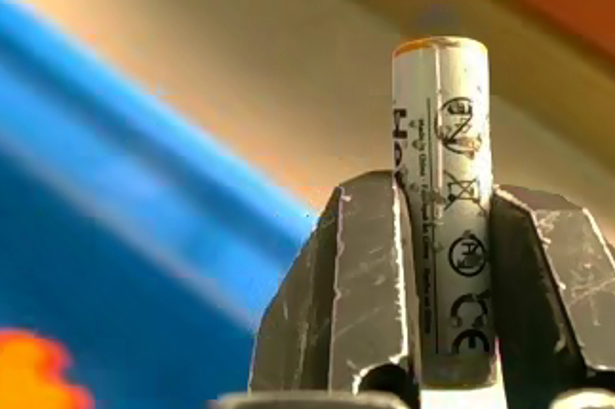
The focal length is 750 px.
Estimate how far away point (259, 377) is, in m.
0.063
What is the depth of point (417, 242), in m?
0.093
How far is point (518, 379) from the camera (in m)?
0.080
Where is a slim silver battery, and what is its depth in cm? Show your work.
Pixel: (440, 73)
Opposite edges: (438, 37), (451, 386)
Apparent size = sqrt((451 - 438)^2 + (386 - 37)^2) = 349 px
Physical size ≈ 4.4 cm
Depth = focal length * physical size / apparent size = 750 * 4.4 / 349 = 9.5 cm
